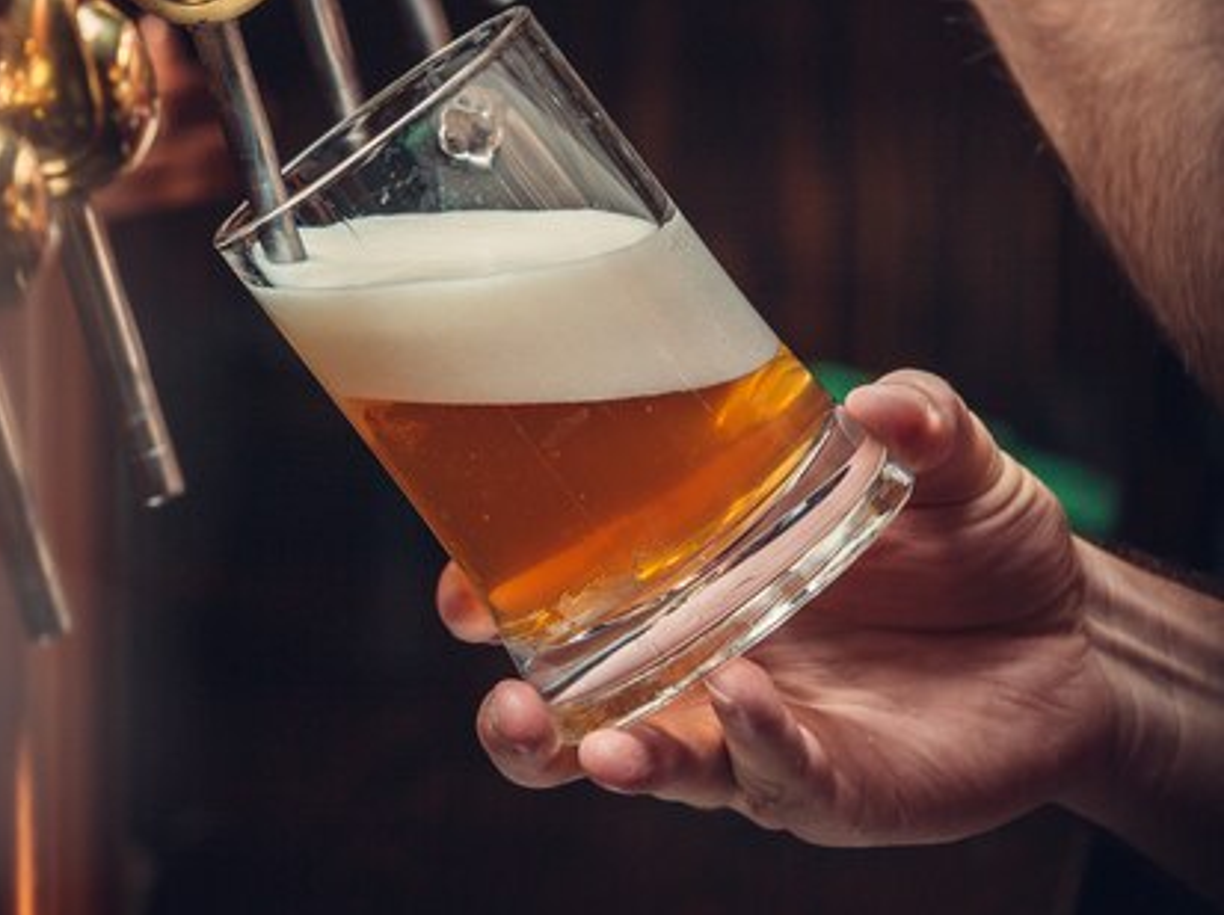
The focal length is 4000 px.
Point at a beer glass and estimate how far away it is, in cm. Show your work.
Position in the image: (561, 377)
Edges: (360, 111), (757, 638)
Span in pixels = √((757 - 360)² + (638 - 111)²) = 660 px
True span ≈ 14.8 cm
Depth = focal length · true span / span in pixels = 4000 · 14.8 / 660 = 89.7 cm
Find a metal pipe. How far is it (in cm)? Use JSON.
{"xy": [4, 481], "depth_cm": 85.5}
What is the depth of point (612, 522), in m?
0.89
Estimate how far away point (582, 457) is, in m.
0.88
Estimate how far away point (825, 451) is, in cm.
94.8
